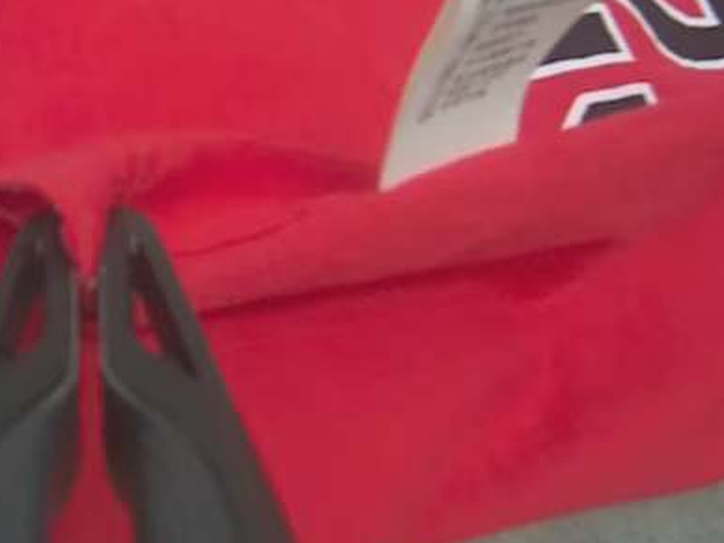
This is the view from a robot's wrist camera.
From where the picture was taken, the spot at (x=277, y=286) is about 5.3 in away.
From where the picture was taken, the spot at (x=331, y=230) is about 5.3 in away.
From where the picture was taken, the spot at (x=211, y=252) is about 5.0 in away.
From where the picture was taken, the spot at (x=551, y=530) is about 6.8 in away.
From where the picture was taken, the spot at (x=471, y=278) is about 6.8 in away.
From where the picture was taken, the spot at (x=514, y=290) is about 7.0 in away.
